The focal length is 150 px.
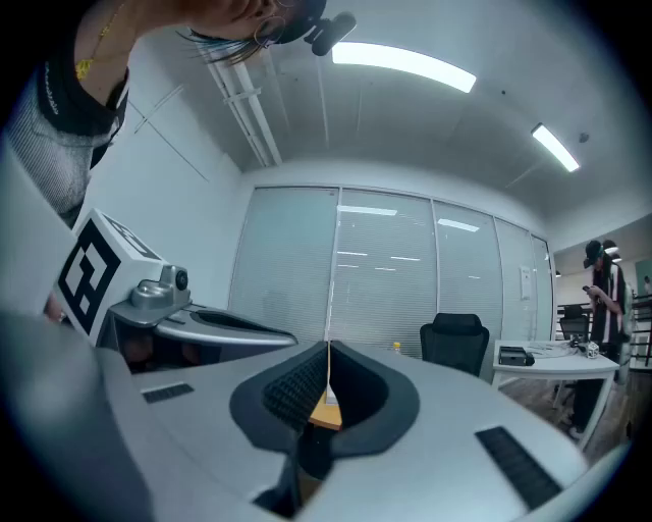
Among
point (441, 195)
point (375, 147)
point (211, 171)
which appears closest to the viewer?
point (211, 171)

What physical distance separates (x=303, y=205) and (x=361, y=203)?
0.638m

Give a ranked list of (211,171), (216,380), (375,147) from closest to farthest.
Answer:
1. (216,380)
2. (211,171)
3. (375,147)

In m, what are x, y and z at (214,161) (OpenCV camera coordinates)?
(-1.196, -1.055, 1.229)

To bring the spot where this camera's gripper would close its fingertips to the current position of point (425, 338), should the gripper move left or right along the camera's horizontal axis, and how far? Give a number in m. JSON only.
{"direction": "right", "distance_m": 0.753}

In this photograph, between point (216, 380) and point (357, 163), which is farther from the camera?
point (357, 163)

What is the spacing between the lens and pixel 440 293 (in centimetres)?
133.9

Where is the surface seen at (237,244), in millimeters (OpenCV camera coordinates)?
(-1009, -194, 1570)

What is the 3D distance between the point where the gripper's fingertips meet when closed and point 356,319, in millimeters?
1376

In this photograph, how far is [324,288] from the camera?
1.441 m

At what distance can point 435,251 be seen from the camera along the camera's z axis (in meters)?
1.430

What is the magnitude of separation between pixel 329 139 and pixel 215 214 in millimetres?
1741

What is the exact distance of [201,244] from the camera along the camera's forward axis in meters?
1.201

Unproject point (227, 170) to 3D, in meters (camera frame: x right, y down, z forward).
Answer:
(-1.177, -1.068, 1.460)

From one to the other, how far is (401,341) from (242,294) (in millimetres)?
1661

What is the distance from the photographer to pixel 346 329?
1352 mm

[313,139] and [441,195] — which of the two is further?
[313,139]

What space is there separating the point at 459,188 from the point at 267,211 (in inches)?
97.84

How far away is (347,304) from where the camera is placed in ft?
4.588

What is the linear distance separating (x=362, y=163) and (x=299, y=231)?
3.789 feet

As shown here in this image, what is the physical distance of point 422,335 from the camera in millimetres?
1009

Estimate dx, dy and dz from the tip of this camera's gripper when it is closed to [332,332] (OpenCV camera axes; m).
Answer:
(0.052, 0.615, 1.248)

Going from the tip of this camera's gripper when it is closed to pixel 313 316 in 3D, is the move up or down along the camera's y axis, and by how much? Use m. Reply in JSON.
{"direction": "down", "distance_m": 0.467}

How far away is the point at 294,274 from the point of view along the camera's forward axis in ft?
4.868

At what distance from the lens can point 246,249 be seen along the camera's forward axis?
157.2cm

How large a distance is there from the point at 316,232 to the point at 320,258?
273 millimetres
